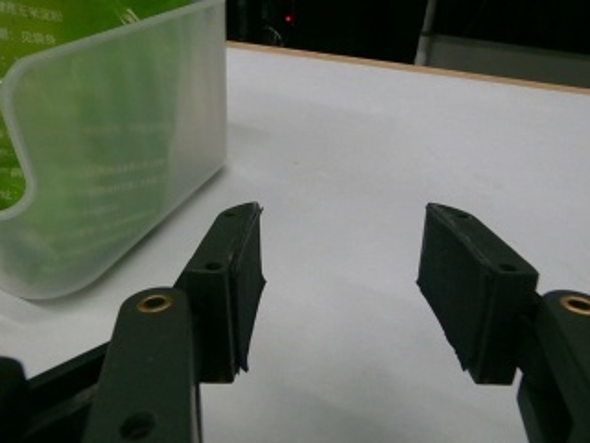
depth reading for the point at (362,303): 16 centimeters
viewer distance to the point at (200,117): 19 centimeters
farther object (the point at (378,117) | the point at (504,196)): the point at (378,117)
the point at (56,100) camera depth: 12 centimeters
